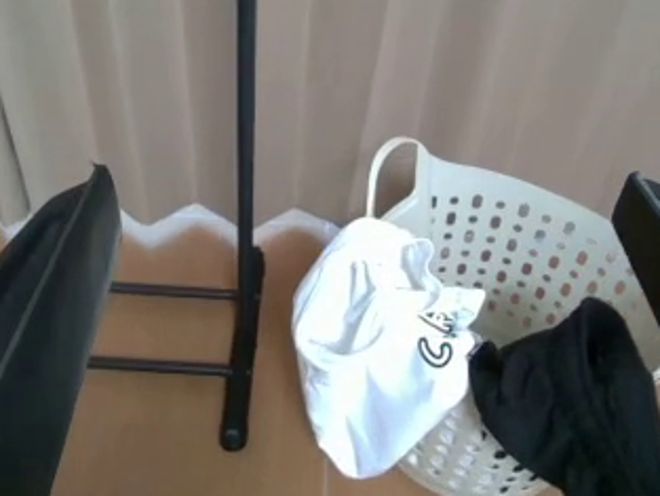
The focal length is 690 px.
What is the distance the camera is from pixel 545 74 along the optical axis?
114.5 centimetres

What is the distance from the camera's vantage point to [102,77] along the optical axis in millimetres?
1119

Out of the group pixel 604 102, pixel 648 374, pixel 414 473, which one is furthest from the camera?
pixel 604 102

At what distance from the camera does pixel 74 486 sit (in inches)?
37.54

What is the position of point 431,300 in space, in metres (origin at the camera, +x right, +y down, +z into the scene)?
(0.119, 0.062, 0.816)

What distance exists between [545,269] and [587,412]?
1.355 ft

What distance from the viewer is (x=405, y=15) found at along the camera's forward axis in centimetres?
105.8

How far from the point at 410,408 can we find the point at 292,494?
30.0 centimetres

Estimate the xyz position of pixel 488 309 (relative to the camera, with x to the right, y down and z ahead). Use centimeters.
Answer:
(26.9, 10.3, 117.6)

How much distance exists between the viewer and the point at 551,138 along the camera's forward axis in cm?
123.9

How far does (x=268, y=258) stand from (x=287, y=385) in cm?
29.2

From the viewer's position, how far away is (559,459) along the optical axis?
0.71 metres

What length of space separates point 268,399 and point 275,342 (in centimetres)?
11.4

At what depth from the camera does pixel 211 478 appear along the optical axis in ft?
3.22

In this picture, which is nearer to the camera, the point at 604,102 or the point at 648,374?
the point at 648,374

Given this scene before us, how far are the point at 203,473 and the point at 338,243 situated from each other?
39.8 cm

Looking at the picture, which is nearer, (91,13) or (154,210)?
(91,13)

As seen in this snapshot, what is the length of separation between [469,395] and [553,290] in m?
0.38

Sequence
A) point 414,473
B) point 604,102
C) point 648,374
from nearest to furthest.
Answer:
point 648,374 → point 414,473 → point 604,102

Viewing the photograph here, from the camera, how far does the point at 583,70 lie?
3.738ft

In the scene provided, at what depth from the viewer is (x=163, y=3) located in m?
1.06

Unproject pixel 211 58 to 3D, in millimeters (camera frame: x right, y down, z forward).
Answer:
(-194, -313, 1121)

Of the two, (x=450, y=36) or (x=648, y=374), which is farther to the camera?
(x=450, y=36)
